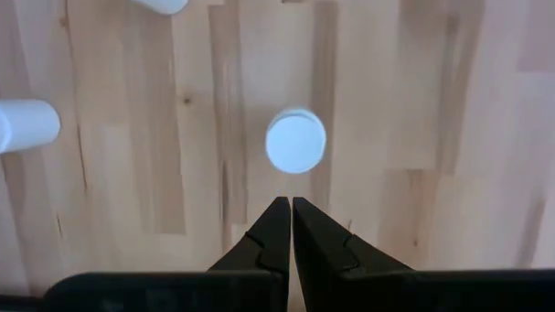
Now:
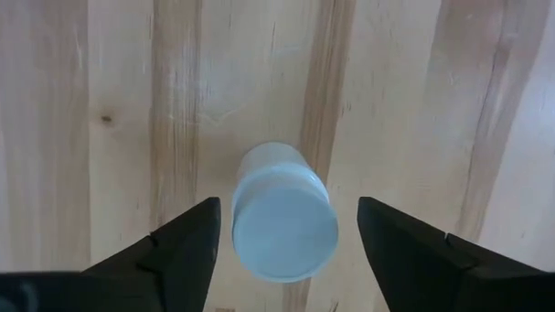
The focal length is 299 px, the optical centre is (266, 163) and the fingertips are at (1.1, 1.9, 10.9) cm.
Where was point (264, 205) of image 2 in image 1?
[282, 129]
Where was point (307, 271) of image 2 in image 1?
[310, 165]
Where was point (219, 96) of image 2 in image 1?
[255, 82]
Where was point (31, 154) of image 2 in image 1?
[143, 128]
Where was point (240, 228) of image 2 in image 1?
[270, 144]
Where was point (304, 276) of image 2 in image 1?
[308, 168]
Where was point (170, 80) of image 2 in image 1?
[224, 75]
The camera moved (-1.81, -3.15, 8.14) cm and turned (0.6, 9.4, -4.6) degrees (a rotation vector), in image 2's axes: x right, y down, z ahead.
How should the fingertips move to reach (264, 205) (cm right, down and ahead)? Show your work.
Same point in image 1: (282, 129)
Lens distortion: small
Without the rotation = (282, 129) rotated by (-0.6, -9.4, 4.6) degrees = (235, 131)
Shift in y = 131 - 205 = -74 px
Pixels from centre = 131 - 163 = -32 px
Depth = (focal length * move down - pixels from centre * move ahead) / shift = (299 * (-3.15) - (-32) * 8.14) / (-74) = (-941.85 - (-260.48)) / (-74) = -681.37 / (-74) = 9.2 cm
Right of the camera = (x - centre x) * depth / focal length = (264 - 266) * 9.2 / 299 = -0.1 cm
Down from the camera = (y - centre y) * depth / focal length = (205 - 163) * 9.2 / 299 = 1.3 cm
Offset = (right, down, depth) - fingertips = (-0.1, 1.3, 9.2) - (1.1, 1.9, 10.9) = (-1.2, -0.6, -1.7) cm
Is that point where the fingertips would close? maybe
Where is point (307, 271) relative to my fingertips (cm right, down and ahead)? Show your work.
Same point in image 1: (310, 165)
Lens distortion: small
Without the rotation = (310, 165) rotated by (-0.6, -9.4, 4.6) degrees = (260, 170)
Shift in y = 170 - 271 = -101 px
Pixels from centre = 170 - 163 = 7 px
Depth = (focal length * move down - pixels from centre * move ahead) / shift = (299 * (-3.15) - 7 * 8.14) / (-101) = (-941.85 - 56.98) / (-101) = -998.83 / (-101) = 9.9 cm
Right of the camera = (x - centre x) * depth / focal length = (307 - 266) * 9.9 / 299 = 1.4 cm
Down from the camera = (y - centre y) * depth / focal length = (271 - 163) * 9.9 / 299 = 3.6 cm
Offset = (right, down, depth) - fingertips = (1.4, 3.6, 9.9) - (1.1, 1.9, 10.9) = (0.3, 1.7, -1.0) cm
Is that point where the fingertips would close? maybe
